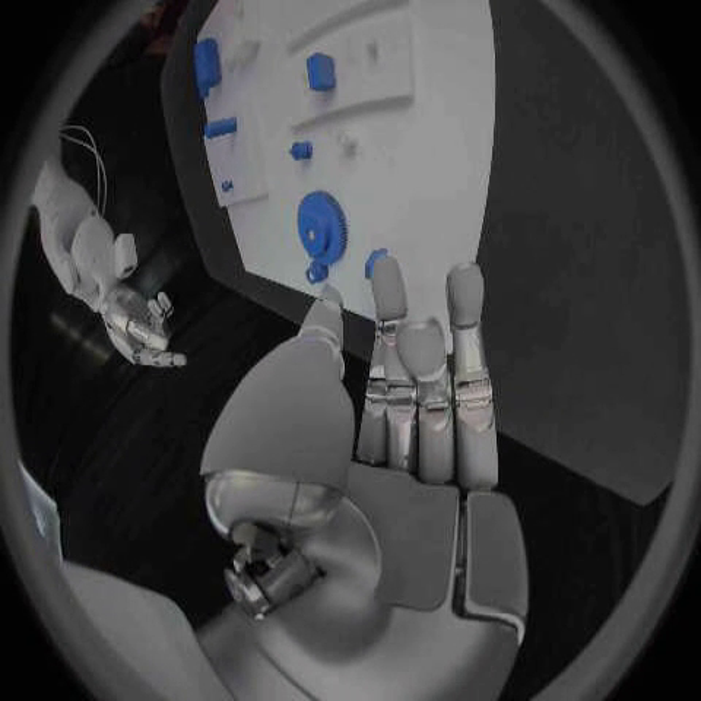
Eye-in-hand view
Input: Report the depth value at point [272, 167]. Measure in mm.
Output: 179 mm
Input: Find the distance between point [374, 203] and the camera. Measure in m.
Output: 0.149 m
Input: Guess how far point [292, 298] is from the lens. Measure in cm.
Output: 31.5 cm
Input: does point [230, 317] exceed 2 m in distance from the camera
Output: no
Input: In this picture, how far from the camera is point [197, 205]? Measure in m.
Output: 0.359 m
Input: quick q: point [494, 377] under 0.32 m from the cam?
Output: yes
